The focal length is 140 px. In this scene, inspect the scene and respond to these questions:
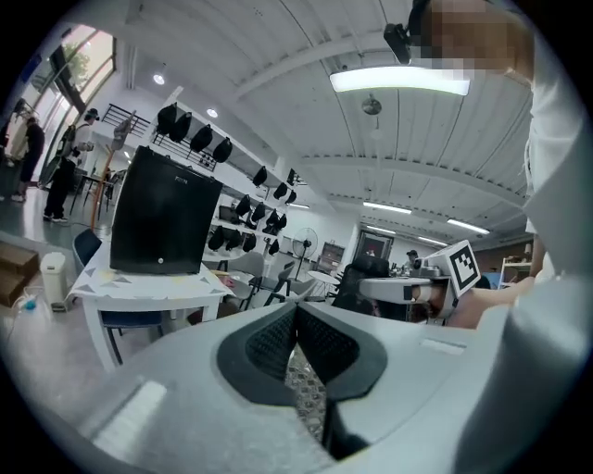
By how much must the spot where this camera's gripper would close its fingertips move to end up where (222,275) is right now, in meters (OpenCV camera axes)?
(-0.582, 0.275, 0.897)

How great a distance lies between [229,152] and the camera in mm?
1170

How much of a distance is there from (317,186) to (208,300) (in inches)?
167.28

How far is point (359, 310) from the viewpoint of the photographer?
111.3cm

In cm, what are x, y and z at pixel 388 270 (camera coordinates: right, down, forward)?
(83.2, 32.8, 108.4)

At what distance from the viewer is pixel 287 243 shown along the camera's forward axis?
20.292ft

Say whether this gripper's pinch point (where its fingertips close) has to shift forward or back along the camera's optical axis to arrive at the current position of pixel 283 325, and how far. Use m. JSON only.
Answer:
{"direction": "back", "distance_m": 0.027}

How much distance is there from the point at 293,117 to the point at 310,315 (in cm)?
274.3

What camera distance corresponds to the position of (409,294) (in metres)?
0.148

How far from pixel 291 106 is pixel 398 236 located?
6.244m

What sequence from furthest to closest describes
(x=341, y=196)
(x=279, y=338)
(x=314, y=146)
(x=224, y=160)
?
1. (x=341, y=196)
2. (x=314, y=146)
3. (x=224, y=160)
4. (x=279, y=338)

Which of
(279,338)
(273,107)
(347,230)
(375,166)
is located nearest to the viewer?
(279,338)

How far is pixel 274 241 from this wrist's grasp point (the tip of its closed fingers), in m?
2.129

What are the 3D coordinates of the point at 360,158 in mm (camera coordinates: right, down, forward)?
(1273, -1468, 2364)

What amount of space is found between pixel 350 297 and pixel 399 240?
5742 mm

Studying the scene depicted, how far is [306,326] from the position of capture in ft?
0.300

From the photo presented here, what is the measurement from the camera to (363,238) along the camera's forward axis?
6006mm

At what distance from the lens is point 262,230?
7.298ft

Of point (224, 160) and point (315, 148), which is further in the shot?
point (315, 148)

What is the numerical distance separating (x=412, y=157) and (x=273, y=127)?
8.445 feet

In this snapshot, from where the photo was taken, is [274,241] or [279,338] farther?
[274,241]

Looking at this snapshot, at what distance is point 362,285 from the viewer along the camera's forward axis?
0.188m

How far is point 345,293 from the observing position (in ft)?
4.092

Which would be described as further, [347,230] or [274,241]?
[347,230]

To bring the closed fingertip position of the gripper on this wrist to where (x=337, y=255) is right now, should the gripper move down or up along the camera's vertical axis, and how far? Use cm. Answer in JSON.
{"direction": "down", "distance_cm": 79.8}

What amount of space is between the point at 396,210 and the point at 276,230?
3134 millimetres

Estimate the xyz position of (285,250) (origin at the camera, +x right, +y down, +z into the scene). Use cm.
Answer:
(-42.4, 73.2, 617.5)
